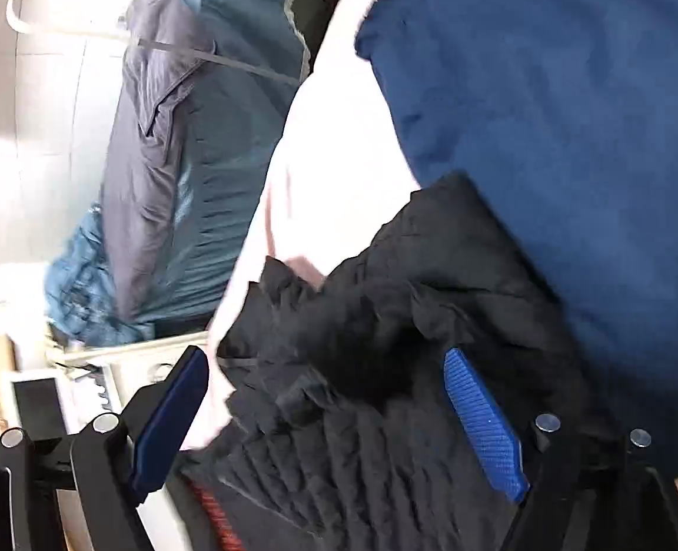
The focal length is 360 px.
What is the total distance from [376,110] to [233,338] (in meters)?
0.297

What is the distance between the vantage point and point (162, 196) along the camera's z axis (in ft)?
2.871

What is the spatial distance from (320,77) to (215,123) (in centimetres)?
49.7

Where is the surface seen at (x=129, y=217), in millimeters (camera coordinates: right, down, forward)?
(-688, -184, 1043)

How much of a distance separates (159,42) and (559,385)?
765 millimetres

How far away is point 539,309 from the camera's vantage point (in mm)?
120

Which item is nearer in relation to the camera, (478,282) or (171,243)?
(478,282)

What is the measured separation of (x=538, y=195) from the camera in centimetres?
12.5

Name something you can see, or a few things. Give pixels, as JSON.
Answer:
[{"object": "jacket", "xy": [415, 282]}, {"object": "navy garment", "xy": [591, 106]}]

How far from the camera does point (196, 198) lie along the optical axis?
3.082ft

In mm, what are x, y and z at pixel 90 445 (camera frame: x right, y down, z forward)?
(-54, 39, 60)

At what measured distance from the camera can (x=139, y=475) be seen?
0.061 meters

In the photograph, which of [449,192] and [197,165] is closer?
[449,192]

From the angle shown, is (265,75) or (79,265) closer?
(265,75)

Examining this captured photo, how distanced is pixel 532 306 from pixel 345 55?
11.12 inches

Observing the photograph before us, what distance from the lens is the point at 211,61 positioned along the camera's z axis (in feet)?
1.909

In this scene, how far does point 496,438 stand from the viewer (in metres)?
0.074

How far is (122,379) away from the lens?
3.462ft
